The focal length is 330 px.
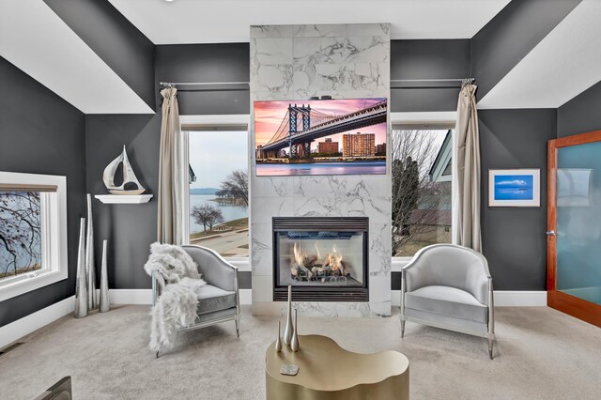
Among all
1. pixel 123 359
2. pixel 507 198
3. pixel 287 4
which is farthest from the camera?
pixel 507 198

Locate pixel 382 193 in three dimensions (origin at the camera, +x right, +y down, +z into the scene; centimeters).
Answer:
(89, -7, 351)

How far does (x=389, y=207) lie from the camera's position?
138 inches

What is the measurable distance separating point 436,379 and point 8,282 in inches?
148

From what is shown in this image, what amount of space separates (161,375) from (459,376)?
2157 mm

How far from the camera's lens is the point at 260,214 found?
3588 mm

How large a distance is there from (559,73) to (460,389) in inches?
120

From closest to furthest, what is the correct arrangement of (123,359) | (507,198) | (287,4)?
(123,359)
(287,4)
(507,198)

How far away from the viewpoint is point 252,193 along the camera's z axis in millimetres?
3605

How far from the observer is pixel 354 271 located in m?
3.62

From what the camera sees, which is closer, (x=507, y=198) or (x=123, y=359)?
(x=123, y=359)

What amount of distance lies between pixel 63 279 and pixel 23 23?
2.49 metres

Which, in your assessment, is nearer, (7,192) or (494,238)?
(7,192)

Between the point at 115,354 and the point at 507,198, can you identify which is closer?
the point at 115,354

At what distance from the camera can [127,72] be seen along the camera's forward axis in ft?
11.0

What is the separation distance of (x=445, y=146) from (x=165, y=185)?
132 inches

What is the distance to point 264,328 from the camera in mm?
3207

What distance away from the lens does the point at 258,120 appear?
346cm

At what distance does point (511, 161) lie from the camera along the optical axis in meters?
3.78

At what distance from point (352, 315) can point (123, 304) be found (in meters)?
2.70

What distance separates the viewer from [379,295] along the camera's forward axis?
3.50 m

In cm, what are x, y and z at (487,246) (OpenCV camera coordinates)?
(220, 55, 381)

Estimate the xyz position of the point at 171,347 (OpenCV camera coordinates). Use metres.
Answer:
(-1.09, 1.24, 2.73)
